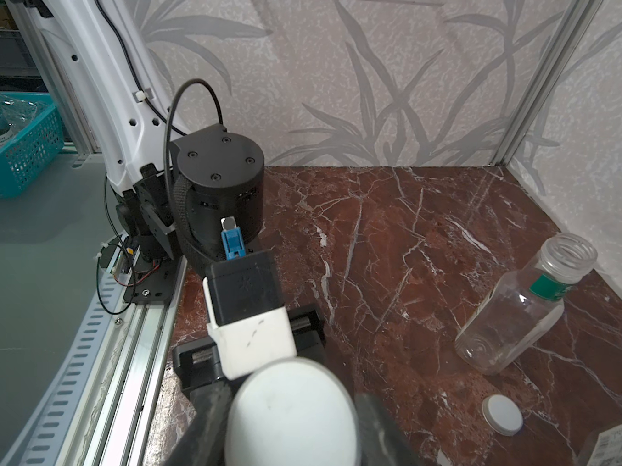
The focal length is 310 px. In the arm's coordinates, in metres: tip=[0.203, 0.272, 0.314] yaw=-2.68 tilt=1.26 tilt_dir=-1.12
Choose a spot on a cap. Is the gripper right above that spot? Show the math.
Cap: pixel (290, 418)
Where the gripper would land: (292, 405)
Gap right in the image: about 0.000 m
Gap up in the image: about -0.005 m
Image right, in the arm's axes = (cos(yaw), sin(yaw)) = (cos(-2.68), sin(-2.68)) = (-0.895, -0.445)
Image up, in the arm's axes = (-sin(yaw), cos(yaw)) = (0.445, -0.895)
Move = gap right * image right + gap up * image up = 0.000 * (-0.895, -0.445) + (-0.005) * (0.445, -0.895) = (-0.002, 0.004) m
Goal = tip + move = (0.203, 0.272) + (-0.002, 0.004) = (0.201, 0.276) m
Distance to move = sqrt((-0.002)^2 + 0.004^2) = 0.004 m
Lined up (within 0.02 m)? 0.004 < 0.02, so yes
